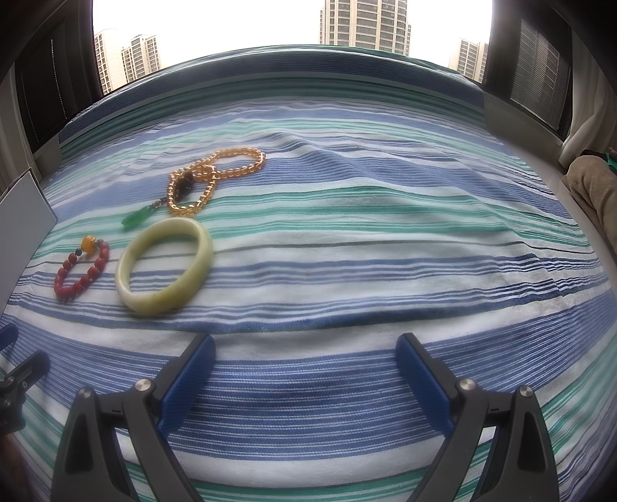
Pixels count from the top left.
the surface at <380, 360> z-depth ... 11.0 cm
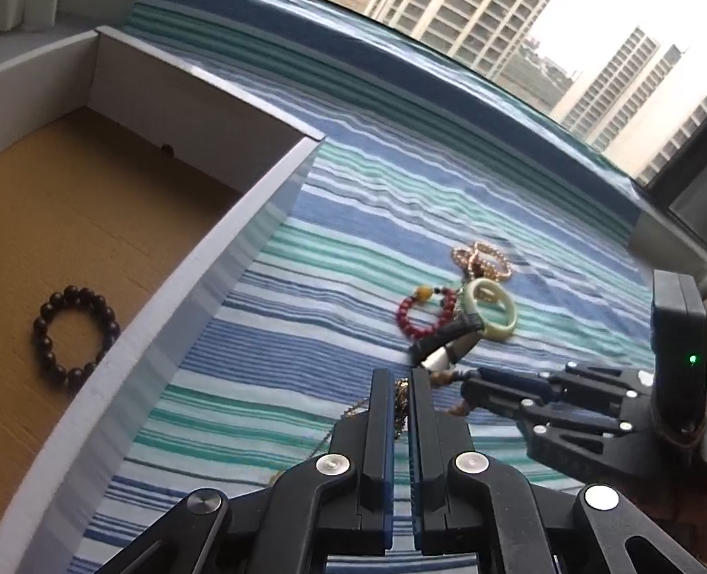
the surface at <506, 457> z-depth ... 34.8 cm
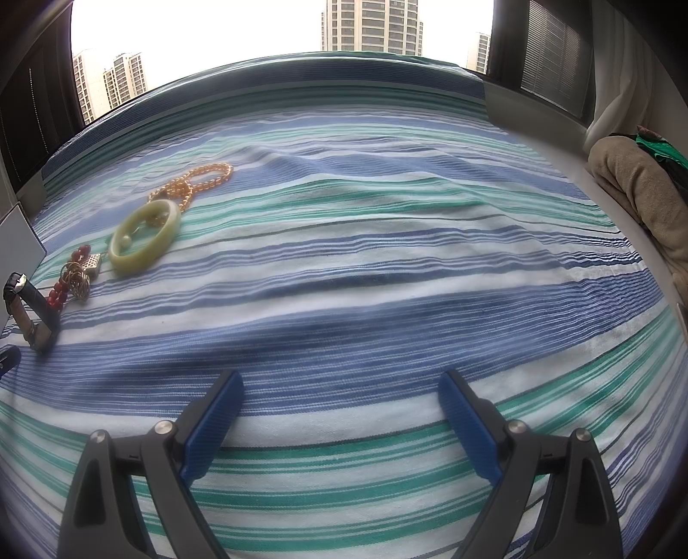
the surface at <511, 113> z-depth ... 49.0 cm
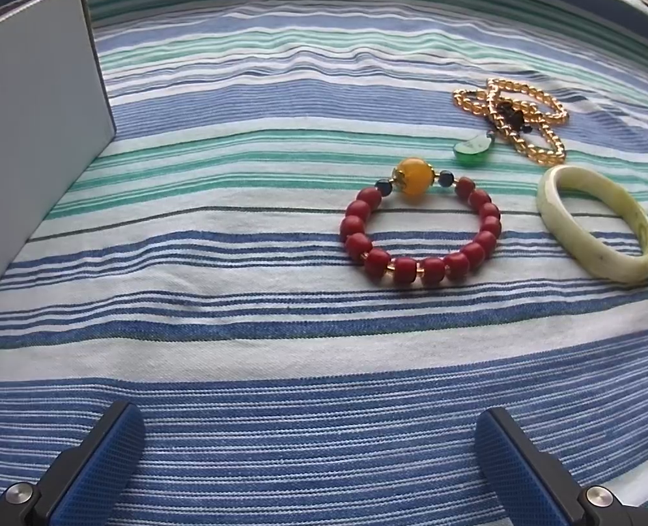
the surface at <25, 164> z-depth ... 14.0 cm
